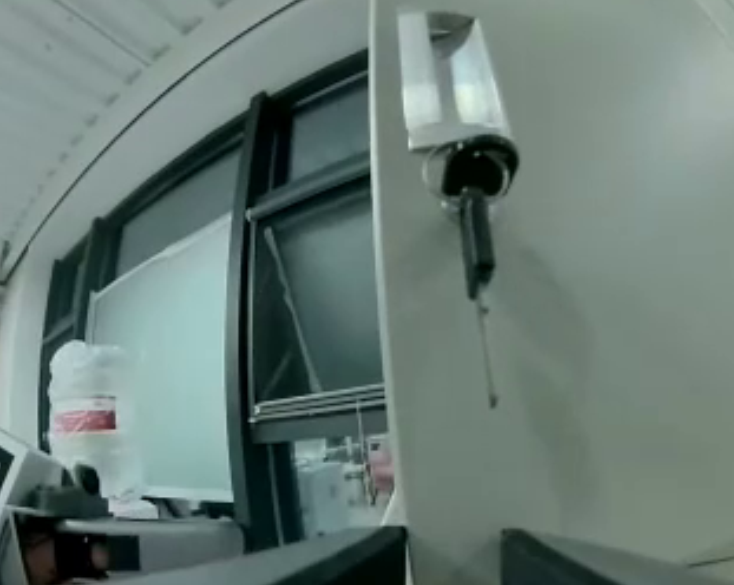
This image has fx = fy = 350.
The spot at pixel column 350, row 109 and the spot at pixel column 171, row 128: which is further from the camera? -> The spot at pixel column 171, row 128
Depth estimate for the spot at pixel column 274, row 298, please. -> 1.44 m
Is the spot at pixel column 364, row 57 farther from the camera than the spot at pixel column 164, row 218, or is it the other way around? -> The spot at pixel column 164, row 218
